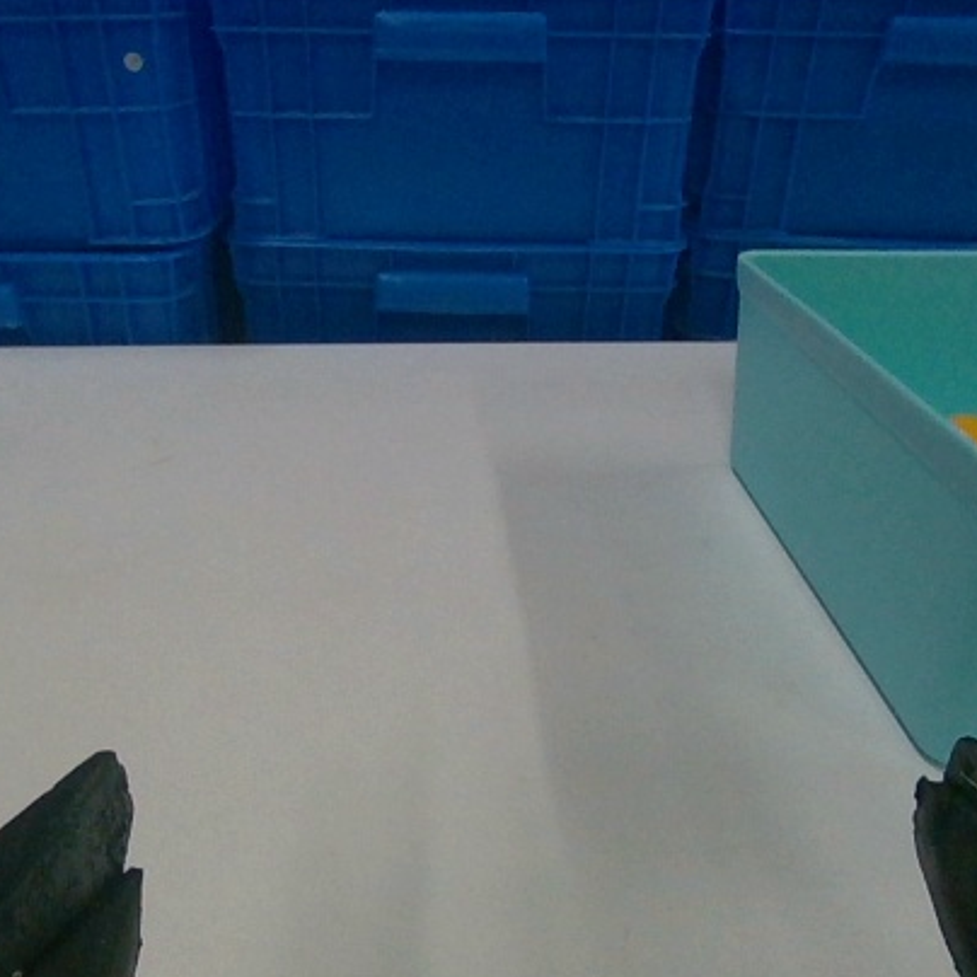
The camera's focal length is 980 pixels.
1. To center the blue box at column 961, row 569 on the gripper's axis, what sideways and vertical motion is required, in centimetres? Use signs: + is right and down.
13.4, 7.4
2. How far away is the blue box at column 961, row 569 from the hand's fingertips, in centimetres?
21.6
